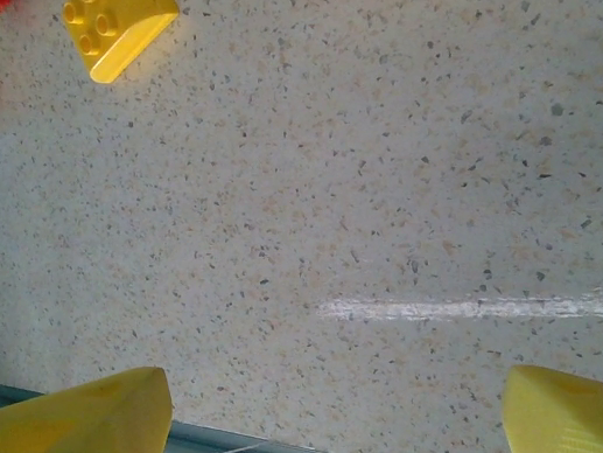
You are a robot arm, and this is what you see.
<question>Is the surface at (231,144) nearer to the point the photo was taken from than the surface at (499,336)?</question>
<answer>Nope.</answer>
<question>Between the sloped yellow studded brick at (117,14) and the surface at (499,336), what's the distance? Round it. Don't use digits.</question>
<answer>Twenty-one centimetres.</answer>
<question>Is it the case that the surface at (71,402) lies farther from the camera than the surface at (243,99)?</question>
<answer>Nope.</answer>
